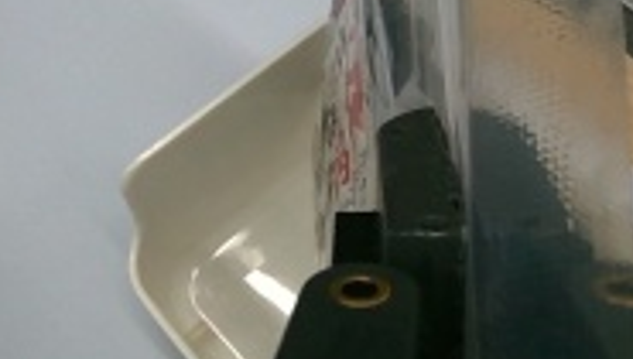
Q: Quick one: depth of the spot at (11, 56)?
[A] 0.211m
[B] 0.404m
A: [B] 0.404m
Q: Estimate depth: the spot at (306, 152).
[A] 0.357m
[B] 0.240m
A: [A] 0.357m
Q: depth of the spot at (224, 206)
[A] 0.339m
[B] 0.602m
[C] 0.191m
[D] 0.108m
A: [A] 0.339m
